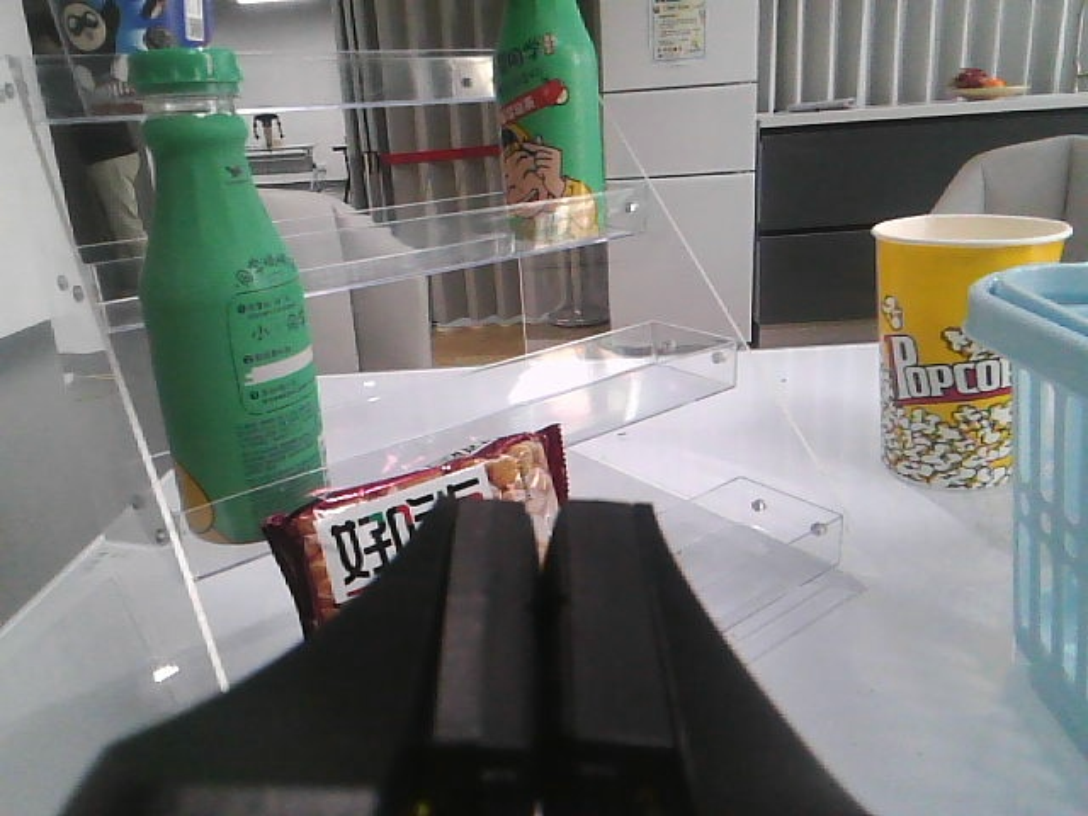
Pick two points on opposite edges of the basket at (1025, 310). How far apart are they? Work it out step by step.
True size ≈ 18.4 cm
Opposite edges: (1026, 267), (1026, 658)
Apparent size = 658 - 267 = 391 px
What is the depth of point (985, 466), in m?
0.577
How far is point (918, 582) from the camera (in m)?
0.483
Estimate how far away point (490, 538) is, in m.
0.103
